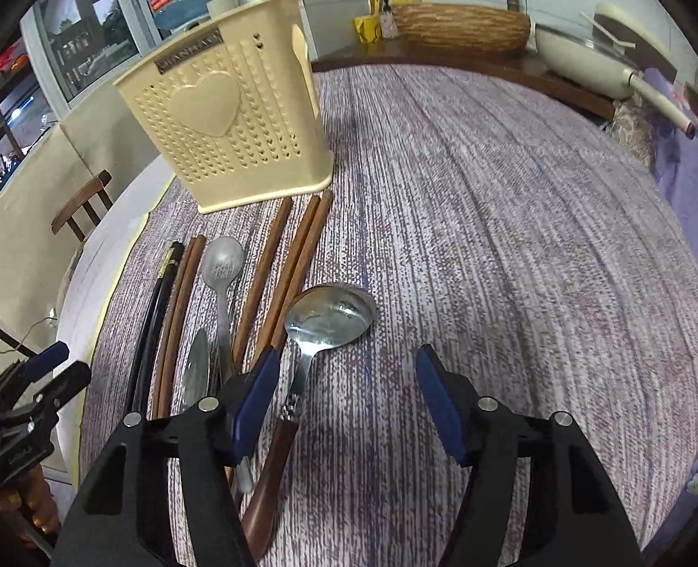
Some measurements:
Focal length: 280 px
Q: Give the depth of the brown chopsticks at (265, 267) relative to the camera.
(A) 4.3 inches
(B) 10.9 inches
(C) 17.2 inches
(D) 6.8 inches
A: (D)
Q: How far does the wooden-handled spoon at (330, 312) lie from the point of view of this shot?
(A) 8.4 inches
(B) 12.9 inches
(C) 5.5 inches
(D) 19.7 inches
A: (C)
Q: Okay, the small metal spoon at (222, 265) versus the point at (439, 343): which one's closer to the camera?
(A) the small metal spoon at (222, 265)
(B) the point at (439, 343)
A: (B)
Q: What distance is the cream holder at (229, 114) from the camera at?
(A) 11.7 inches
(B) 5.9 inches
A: (B)
